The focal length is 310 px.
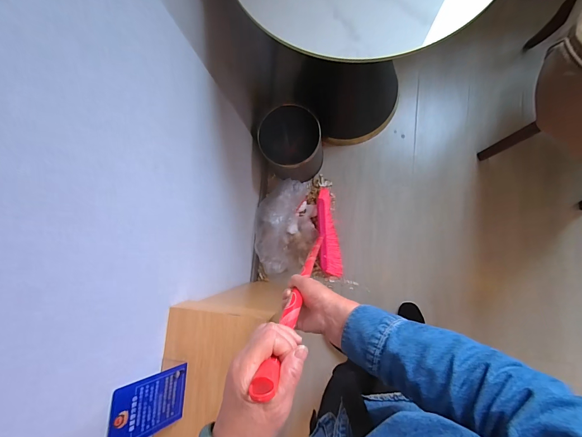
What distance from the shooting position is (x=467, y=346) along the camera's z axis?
1.137 feet

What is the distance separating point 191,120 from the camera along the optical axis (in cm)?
61.6

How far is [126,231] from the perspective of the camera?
463mm

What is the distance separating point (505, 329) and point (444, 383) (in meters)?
0.948

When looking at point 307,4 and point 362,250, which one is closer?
point 307,4

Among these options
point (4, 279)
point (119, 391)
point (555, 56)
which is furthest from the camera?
point (555, 56)

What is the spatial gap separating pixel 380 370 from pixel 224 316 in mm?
319

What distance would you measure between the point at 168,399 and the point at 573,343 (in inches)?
48.19

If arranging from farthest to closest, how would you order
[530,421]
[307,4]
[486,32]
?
[486,32] → [307,4] → [530,421]

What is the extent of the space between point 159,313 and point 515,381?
1.765ft

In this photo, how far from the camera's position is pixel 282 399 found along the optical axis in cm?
26.8

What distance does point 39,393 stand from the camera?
34.5 centimetres

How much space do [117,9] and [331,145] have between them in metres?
0.877

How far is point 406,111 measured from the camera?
45.19 inches

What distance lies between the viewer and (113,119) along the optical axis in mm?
414

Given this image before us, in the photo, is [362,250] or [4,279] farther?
[362,250]

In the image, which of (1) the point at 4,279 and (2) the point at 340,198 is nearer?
(1) the point at 4,279

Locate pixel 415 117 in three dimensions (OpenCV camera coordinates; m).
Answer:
(0.457, -0.371, 1.142)

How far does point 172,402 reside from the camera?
560 mm

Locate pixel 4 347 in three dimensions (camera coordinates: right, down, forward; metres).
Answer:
(-0.277, 0.124, 0.301)

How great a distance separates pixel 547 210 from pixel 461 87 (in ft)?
1.641

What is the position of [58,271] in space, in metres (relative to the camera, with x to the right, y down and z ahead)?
(-0.263, 0.061, 0.354)

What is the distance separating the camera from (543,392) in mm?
270
